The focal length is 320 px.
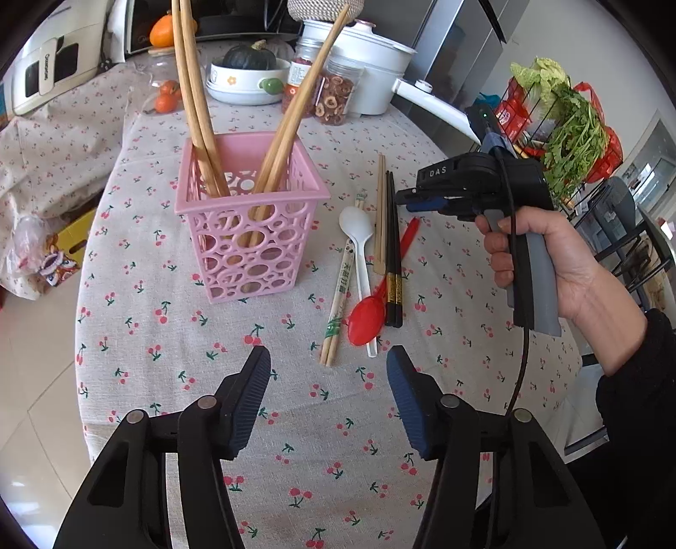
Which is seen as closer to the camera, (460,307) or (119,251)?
(119,251)

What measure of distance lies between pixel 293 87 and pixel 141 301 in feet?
1.256

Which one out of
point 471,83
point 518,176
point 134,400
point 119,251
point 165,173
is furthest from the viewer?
point 471,83

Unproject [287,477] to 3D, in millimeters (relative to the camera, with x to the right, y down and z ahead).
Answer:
(-28, 124, 132)

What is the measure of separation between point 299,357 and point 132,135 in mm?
402

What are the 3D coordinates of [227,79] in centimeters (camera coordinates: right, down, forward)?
(-17.1, -34.2, 30.4)

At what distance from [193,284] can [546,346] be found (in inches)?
15.96

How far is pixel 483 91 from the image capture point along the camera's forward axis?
1735mm

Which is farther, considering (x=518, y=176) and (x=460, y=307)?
(x=460, y=307)

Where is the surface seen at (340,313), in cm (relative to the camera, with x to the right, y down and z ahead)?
(0.8, 2.3, 20.5)

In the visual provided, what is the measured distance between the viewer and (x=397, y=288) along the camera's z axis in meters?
0.227

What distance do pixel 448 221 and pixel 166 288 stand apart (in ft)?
1.126

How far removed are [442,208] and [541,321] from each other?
16.5 cm

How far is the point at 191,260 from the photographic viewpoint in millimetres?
199

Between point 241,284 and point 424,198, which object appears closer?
point 241,284

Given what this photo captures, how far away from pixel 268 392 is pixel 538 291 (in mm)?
215

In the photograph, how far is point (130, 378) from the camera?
135mm

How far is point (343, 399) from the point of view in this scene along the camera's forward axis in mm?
173

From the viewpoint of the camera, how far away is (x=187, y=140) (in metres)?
0.129

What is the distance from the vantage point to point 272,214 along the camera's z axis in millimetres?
132

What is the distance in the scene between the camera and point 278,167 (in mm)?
153

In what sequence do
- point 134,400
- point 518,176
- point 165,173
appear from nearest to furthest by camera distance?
point 134,400 → point 518,176 → point 165,173

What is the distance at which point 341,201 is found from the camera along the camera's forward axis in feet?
0.939
